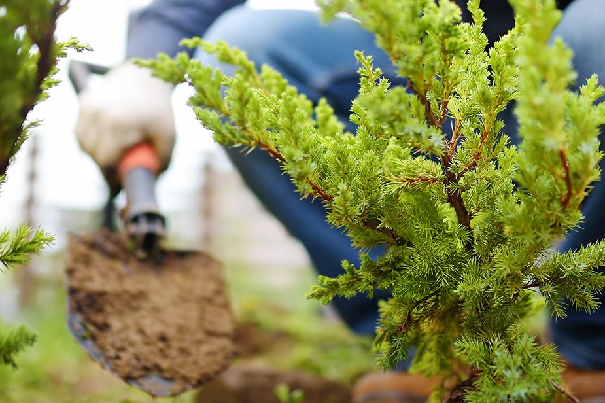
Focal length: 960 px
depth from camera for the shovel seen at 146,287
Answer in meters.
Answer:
0.936 meters
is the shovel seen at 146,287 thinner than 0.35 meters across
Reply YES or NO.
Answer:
YES
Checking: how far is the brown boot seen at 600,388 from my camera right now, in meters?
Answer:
0.970 meters
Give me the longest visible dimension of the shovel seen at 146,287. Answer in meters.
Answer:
0.331 meters
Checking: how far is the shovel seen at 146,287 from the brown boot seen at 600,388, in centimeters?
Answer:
46.6 centimeters
